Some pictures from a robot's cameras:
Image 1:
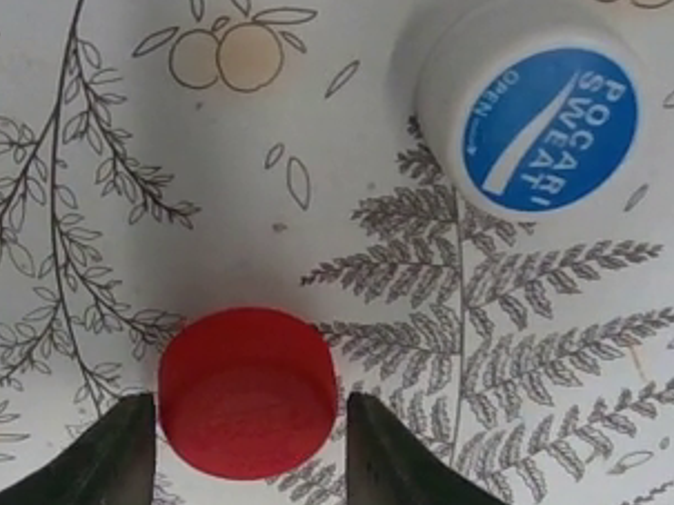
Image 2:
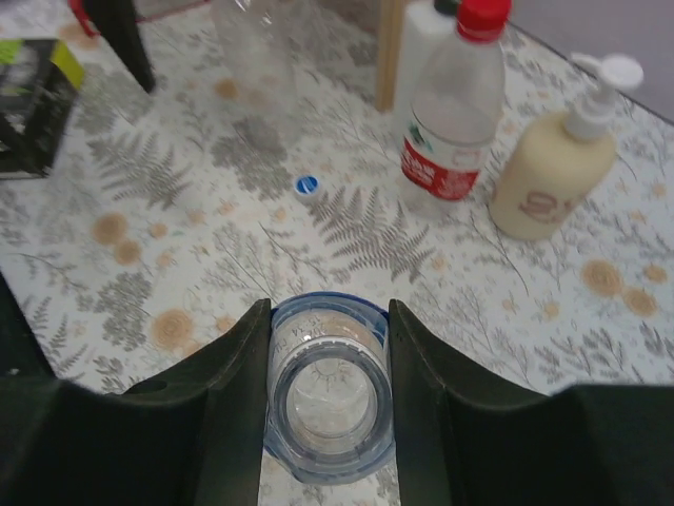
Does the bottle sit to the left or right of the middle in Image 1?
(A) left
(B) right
(B) right
